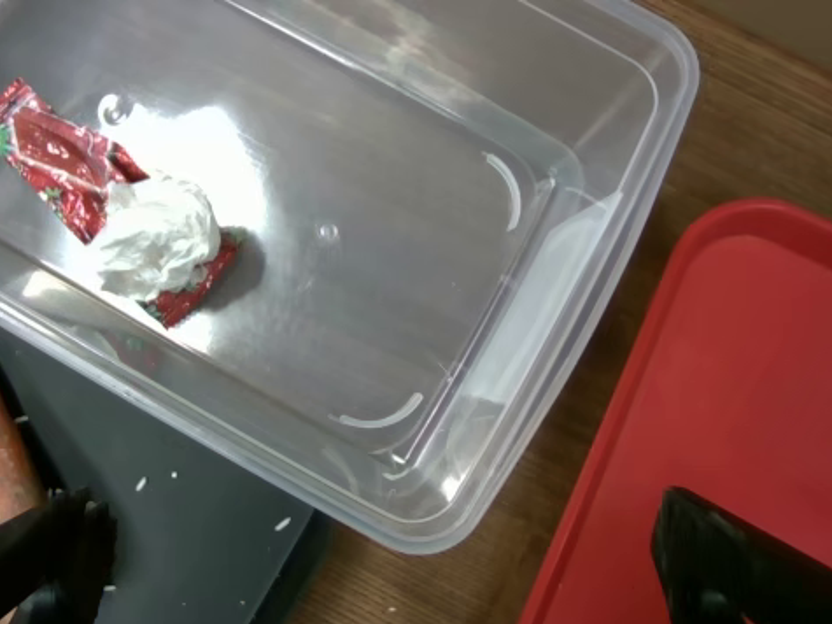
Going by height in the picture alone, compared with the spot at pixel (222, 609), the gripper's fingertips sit higher.
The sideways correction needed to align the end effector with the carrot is 6.0 inches left.
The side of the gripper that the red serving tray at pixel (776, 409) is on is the right.
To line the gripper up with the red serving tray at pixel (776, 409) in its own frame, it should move 7.4 inches right and 3.4 inches down.
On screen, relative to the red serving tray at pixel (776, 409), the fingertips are lower.
